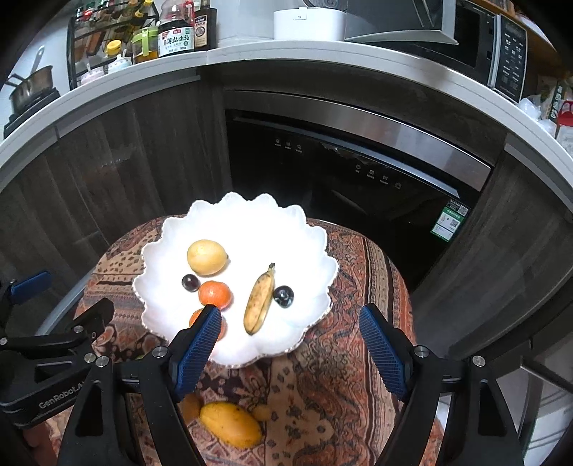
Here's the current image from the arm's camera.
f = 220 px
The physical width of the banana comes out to 1 in.
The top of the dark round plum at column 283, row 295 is 1 in above the table.
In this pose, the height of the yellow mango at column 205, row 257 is 2 in.
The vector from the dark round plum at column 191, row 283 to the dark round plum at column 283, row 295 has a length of 5 in.
